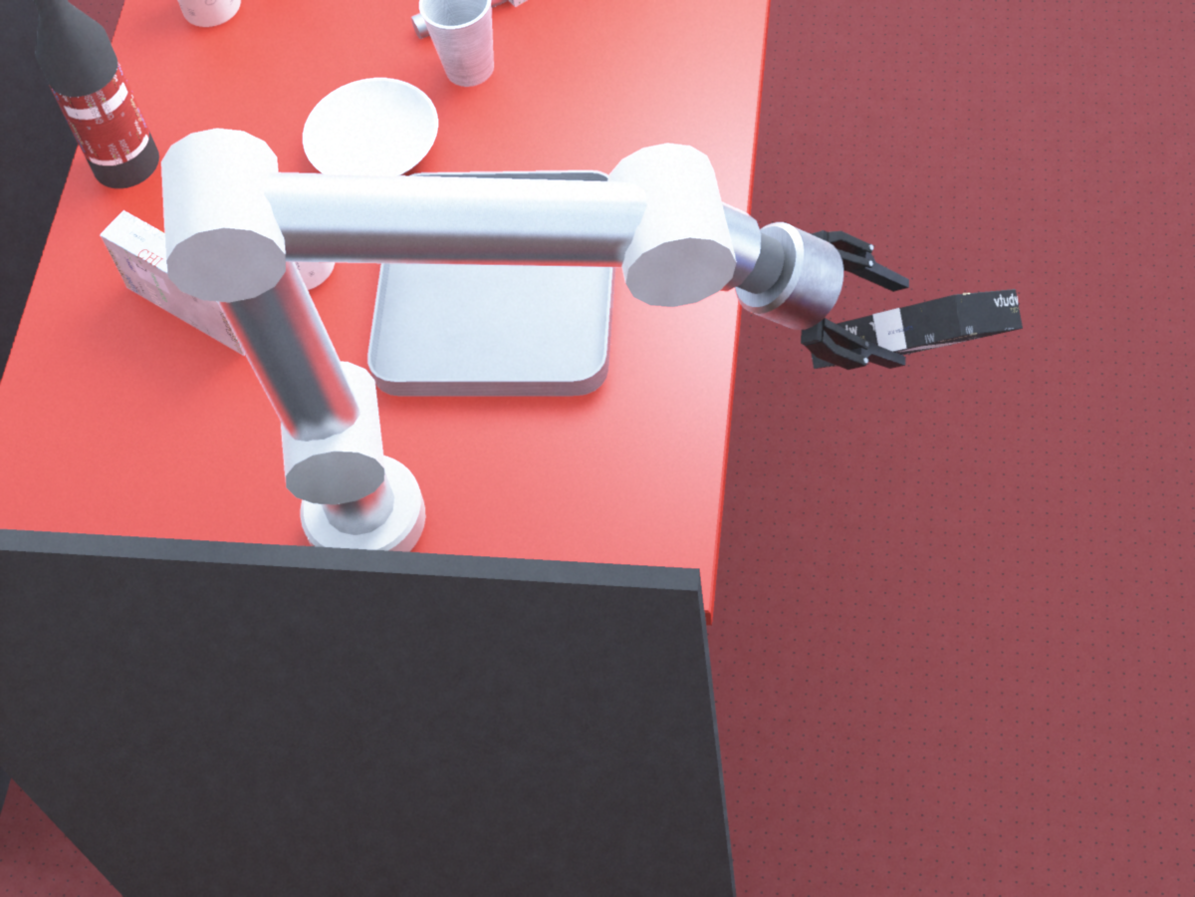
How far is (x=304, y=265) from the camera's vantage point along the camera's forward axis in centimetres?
199.1

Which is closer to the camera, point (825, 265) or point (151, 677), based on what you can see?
point (825, 265)

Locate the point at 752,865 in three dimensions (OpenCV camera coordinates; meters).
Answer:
(0.208, 0.560, 2.600)

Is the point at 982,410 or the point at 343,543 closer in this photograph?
the point at 343,543

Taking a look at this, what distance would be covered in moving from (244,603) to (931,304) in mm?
644

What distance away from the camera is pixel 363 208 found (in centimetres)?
146.1

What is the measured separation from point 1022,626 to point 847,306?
60.8 cm

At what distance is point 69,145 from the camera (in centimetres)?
286.7

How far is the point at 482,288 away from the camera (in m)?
2.01

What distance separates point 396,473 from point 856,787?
105.1cm

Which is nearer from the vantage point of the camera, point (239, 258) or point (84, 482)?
point (239, 258)

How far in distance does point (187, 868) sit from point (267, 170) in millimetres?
1131

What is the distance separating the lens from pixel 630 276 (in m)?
1.52

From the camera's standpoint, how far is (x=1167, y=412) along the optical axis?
2.90 meters

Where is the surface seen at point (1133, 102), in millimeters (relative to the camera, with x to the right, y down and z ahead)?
(893, -576, 3219)

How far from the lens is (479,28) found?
208.0 cm

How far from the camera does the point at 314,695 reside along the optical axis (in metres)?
1.80
